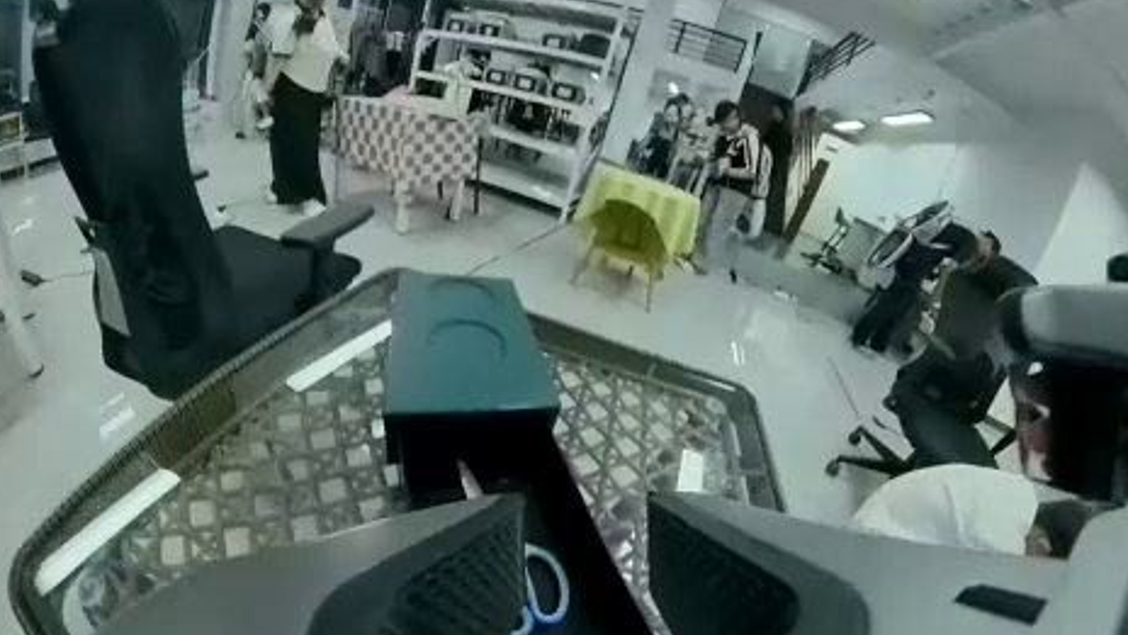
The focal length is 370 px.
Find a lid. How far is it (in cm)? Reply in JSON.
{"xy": [467, 341], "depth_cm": 35.8}
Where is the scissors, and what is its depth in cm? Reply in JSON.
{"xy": [540, 592], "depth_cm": 24.6}
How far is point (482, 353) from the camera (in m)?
0.349
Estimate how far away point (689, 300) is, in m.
2.594
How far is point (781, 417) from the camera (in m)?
1.691
